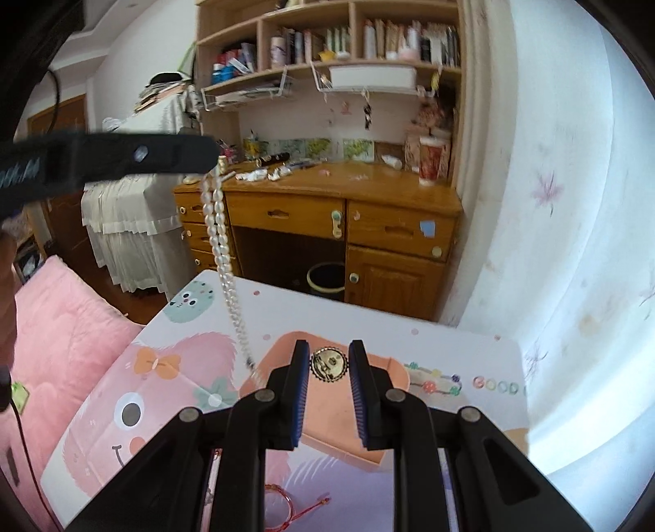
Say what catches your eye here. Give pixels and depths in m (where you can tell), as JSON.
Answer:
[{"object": "small cartoon-printed table", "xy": [163, 368], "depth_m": 0.322}, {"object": "pink bed", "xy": [53, 327]}, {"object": "pearl necklace", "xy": [216, 228]}, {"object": "bin", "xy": [325, 278], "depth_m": 1.238}, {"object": "red string bracelet", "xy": [286, 503]}, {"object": "peach tray", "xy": [392, 373]}]

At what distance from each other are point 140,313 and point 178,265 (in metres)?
0.526

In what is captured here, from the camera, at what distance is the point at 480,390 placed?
283mm

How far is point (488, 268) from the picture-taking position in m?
0.363

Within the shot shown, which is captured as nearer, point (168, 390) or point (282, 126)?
point (168, 390)

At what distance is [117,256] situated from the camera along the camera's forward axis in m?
1.253

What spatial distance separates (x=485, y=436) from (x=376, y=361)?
9.94 inches

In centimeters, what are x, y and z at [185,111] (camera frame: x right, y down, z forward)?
(-71.2, -85.0, 87.6)

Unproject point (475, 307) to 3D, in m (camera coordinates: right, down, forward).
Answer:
(0.275, 0.049, 0.411)

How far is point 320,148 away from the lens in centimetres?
116.2

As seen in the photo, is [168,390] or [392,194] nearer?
[168,390]

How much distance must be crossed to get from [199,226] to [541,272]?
120.4 cm

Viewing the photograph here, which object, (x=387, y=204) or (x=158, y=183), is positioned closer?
(x=387, y=204)

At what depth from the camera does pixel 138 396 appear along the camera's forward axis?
274 millimetres

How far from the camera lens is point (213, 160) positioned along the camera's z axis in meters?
0.094

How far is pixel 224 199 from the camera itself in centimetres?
89.4

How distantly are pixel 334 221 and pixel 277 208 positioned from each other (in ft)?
0.694

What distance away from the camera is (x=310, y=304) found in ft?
1.434
